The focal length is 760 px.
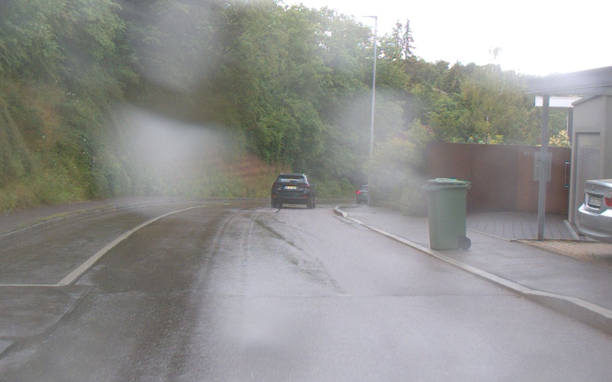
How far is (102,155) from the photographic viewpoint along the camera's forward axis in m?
28.6

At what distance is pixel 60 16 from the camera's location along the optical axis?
1057 inches

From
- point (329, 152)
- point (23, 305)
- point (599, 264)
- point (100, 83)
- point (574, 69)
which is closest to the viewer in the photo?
point (23, 305)

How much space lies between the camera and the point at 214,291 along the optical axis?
828cm

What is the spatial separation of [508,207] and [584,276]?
12.7 m

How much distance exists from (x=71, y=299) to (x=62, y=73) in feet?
78.2

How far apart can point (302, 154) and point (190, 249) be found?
190ft

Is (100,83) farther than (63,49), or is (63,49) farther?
(100,83)

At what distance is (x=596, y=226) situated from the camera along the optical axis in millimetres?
10591

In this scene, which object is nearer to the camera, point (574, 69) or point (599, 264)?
point (599, 264)

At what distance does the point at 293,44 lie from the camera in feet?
223

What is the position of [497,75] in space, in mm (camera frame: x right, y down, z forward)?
(15390, -8948, 62278)

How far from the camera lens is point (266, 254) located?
11390 mm

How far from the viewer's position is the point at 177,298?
7.76m

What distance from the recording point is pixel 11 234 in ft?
42.1

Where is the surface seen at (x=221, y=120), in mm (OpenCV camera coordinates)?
(-6177, -4898, 55445)

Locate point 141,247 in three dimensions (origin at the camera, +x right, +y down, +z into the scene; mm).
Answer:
(-2567, 845, 11835)

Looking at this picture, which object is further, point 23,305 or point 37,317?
point 23,305

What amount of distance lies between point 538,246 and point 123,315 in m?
7.63

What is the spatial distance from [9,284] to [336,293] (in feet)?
11.7

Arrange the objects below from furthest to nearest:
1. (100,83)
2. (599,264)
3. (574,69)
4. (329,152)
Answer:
1. (329,152)
2. (100,83)
3. (574,69)
4. (599,264)

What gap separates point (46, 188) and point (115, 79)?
1511 cm

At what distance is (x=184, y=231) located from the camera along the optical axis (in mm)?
15143
